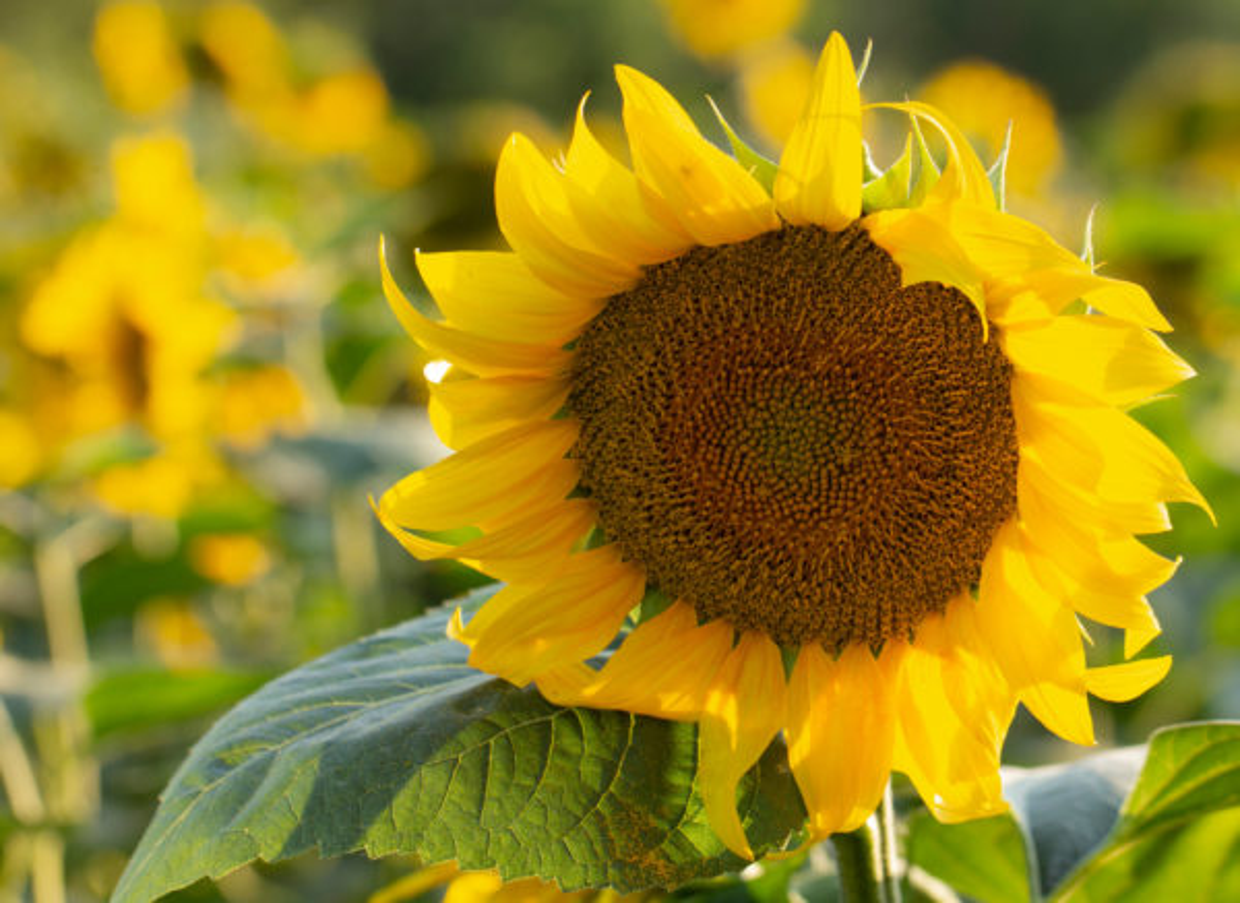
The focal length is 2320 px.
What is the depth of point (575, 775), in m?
0.669
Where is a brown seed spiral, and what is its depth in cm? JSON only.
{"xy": [796, 434], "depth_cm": 69.1}
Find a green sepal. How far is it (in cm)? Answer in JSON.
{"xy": [749, 153], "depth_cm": 66.8}
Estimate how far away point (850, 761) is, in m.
0.675
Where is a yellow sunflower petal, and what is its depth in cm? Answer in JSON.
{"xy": [738, 730], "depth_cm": 69.5}
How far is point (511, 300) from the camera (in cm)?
69.2
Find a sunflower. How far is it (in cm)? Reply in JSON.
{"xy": [794, 451], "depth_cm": 69.1}
